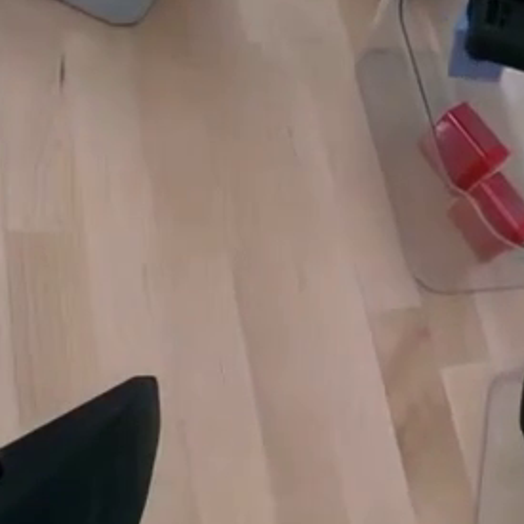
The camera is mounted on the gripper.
Q: width of the red block seen at column 460, row 141 in m? No need to be exact.
A: 0.06
Q: How far away from the viewer does the red block seen at column 460, row 141 sit in m? No need to be exact.
A: 0.48
